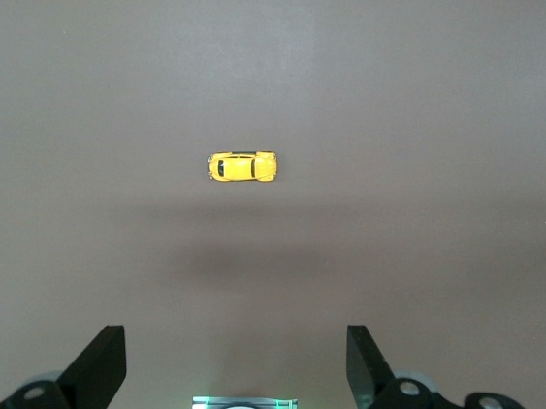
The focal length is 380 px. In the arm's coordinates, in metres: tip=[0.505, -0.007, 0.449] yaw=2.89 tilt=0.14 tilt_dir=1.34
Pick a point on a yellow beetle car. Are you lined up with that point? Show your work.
Yellow beetle car: pixel (233, 166)
Going straight down, the gripper lands at: (252, 166)
Error right in the image ≈ -0.029 m
Error up in the image ≈ 0.001 m
Image right, in the arm's axes = (cos(yaw), sin(yaw)) = (cos(2.89), sin(2.89)) = (-0.969, 0.249)
Image up, in the arm's axes = (-sin(yaw), cos(yaw)) = (-0.249, -0.969)
Move = error right × image right + error up × image up = -0.029 × (-0.969, 0.249) + 0.001 × (-0.249, -0.969) = (0.028, -0.008) m
Target = tip + move = (0.505, -0.007) + (0.028, -0.008) = (0.533, -0.015) m
Length of the move = √(0.028² + (-0.008)²) = 0.029 m
Lined up (within 0.02 m)? 0.029 ≥ 0.02, so no
